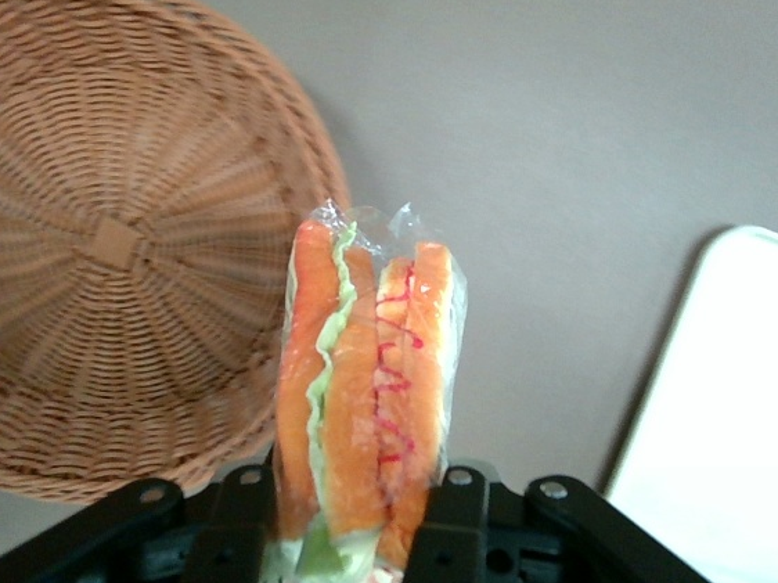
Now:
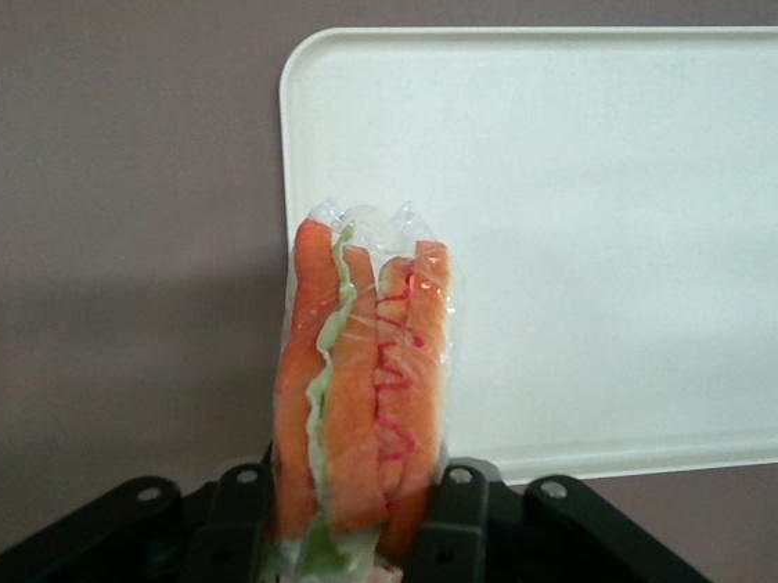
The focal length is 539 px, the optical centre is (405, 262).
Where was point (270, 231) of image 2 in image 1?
[642, 348]
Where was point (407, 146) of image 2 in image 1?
[765, 324]
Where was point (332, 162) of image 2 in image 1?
[710, 316]
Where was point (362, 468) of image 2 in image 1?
moved
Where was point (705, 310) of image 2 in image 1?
out of view
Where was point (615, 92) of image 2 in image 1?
out of view
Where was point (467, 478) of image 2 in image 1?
on the gripper
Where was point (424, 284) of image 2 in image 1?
moved
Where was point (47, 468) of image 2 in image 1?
hidden
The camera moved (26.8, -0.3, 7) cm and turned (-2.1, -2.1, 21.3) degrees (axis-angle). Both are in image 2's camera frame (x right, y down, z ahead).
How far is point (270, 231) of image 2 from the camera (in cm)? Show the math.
Match in image 1: (642, 348)
Lens distortion: small
With the camera's turn undone = (642, 348) rotated by (2.1, 2.1, -21.3) degrees = (677, 233)
Shift in x = 677 − 270 = 407 px
Pixels from centre = 677 − 405 = 272 px
Depth = (focal length × move right − pixels from centre × move ahead) ÷ shift = (539 × 26.8 − 272 × 7) ÷ 407 = (14445.2 − 1904) ÷ 407 = 12541.2 ÷ 407 = 30.8 cm
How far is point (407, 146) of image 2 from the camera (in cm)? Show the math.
Match in image 1: (765, 324)
Lens distortion: small
With the camera's turn undone = (765, 324) rotated by (2.1, 2.1, -21.3) degrees = (789, 164)
Shift in x = 789 − 407 = 382 px
Pixels from centre = 789 − 405 = 384 px
Depth = (focal length × move right − pixels from centre × move ahead) ÷ shift = (539 × 26.8 − 384 × 7) ÷ 382 = (14445.2 − 2688) ÷ 382 = 11757.2 ÷ 382 = 30.8 cm
